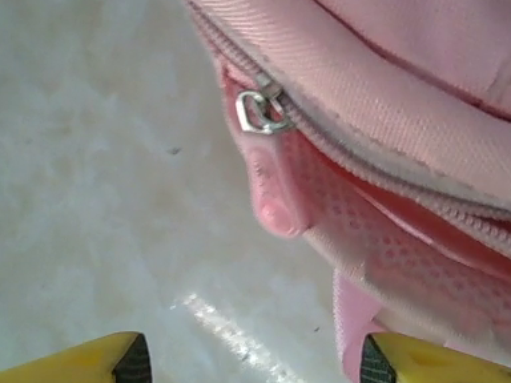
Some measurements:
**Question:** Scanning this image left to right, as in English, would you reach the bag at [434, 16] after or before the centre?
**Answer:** After.

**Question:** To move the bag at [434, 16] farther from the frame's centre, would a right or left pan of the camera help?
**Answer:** Left.

